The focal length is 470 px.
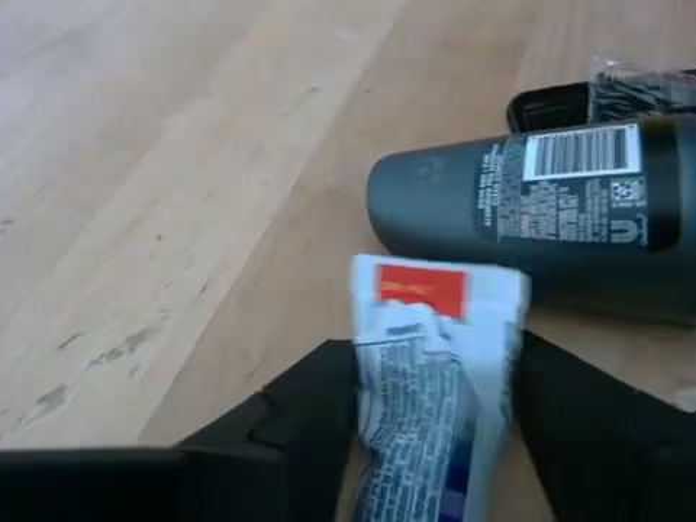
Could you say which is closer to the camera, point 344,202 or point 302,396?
point 302,396

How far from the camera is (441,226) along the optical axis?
0.305ft

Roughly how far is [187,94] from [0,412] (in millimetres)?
88

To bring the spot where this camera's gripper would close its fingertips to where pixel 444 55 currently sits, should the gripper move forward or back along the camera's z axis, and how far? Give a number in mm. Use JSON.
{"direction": "forward", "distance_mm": 26}

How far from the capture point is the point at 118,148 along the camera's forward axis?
12.7cm

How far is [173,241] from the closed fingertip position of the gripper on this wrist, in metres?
0.065

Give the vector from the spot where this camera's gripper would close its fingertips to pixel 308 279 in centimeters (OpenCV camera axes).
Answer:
(-2.8, -1.6, 0.0)

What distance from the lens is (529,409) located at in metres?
0.088

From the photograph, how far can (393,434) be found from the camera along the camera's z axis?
0.263 ft

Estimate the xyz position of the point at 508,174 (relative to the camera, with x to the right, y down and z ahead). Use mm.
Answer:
(32, -17, 90)

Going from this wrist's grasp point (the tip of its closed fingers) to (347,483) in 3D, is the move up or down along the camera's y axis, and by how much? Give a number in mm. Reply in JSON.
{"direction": "down", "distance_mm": 22}

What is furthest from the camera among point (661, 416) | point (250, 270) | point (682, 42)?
point (682, 42)

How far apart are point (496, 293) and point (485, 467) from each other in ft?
0.099

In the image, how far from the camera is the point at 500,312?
3.22 inches

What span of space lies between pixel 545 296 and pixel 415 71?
7.5 centimetres

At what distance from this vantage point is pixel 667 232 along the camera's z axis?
0.249ft

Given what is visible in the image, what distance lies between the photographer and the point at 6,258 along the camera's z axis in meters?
0.114

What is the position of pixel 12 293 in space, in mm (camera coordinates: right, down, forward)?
(-75, 7, 110)

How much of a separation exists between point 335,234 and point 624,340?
0.069 m

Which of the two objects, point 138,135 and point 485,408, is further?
point 138,135

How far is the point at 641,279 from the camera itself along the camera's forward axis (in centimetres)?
8.0

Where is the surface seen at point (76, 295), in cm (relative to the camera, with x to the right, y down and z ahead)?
(-6.0, 0.8, 10.9)

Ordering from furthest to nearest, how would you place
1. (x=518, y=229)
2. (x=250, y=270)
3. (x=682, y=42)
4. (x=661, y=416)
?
(x=682, y=42)
(x=250, y=270)
(x=518, y=229)
(x=661, y=416)

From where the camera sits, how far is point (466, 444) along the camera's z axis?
0.079m

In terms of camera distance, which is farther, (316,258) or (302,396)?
(316,258)

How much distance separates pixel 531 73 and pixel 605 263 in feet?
0.236
